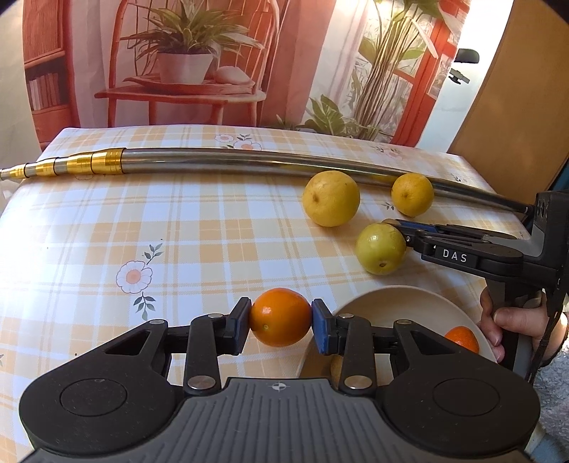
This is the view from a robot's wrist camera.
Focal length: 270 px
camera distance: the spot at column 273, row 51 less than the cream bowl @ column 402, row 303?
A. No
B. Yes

A

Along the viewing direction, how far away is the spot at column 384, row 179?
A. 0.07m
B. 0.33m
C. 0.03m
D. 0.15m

B

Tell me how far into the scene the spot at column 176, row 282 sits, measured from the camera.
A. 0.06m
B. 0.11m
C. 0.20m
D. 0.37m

C

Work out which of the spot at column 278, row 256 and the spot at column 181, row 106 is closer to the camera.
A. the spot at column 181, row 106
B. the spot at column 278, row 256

B

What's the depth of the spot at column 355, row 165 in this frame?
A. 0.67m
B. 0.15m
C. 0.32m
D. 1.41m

C

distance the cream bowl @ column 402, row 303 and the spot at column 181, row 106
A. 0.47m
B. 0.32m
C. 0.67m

C

